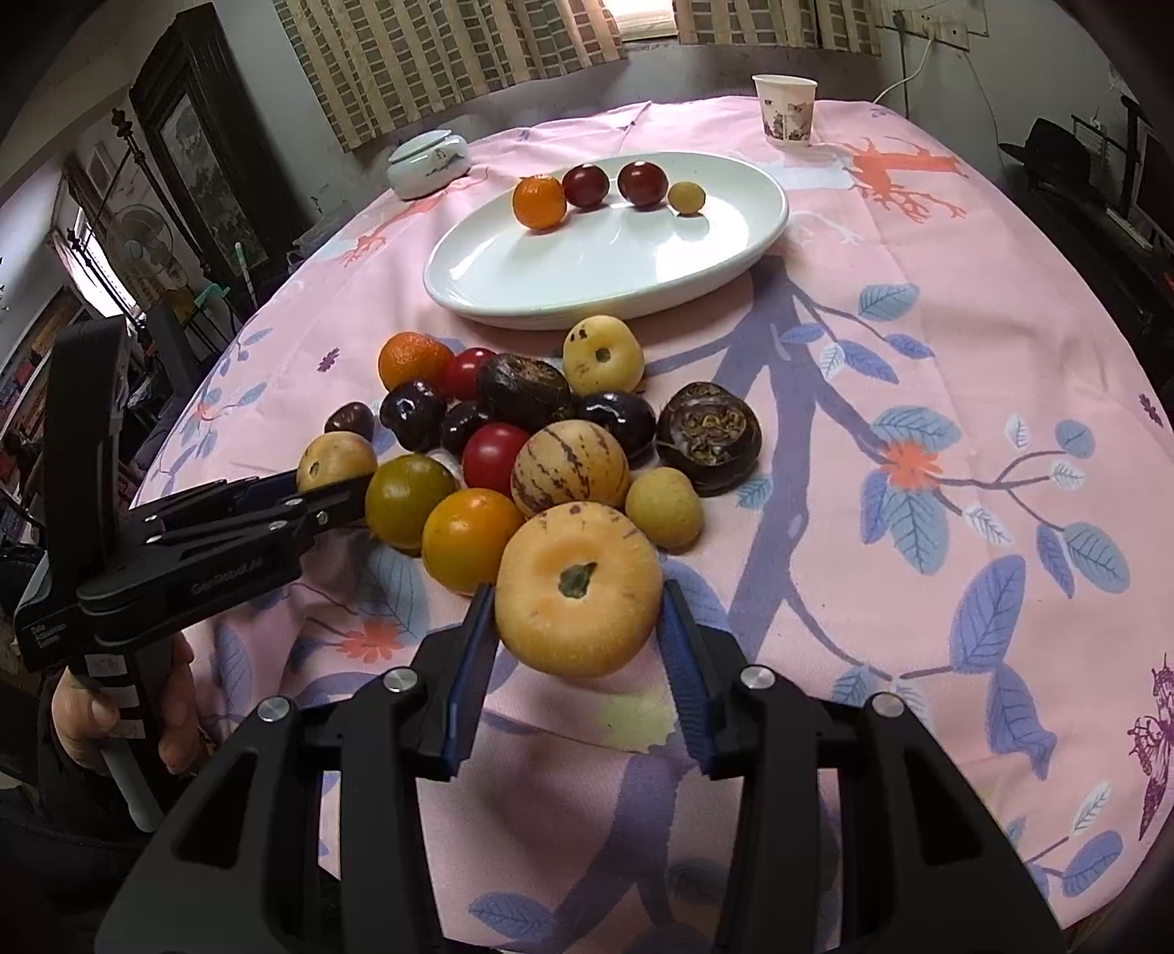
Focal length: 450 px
### If the photo were a map with north at the top, would the round yellow fruit at (577, 604) be south of the orange at (540, 203)?
1) yes
2) no
1

### Suppose the wrist-camera picture is spun 180 degrees. Of the round yellow fruit at (577, 604) or the orange at (540, 203), which ends up closer to the image's top?
1) the round yellow fruit
2) the orange
1

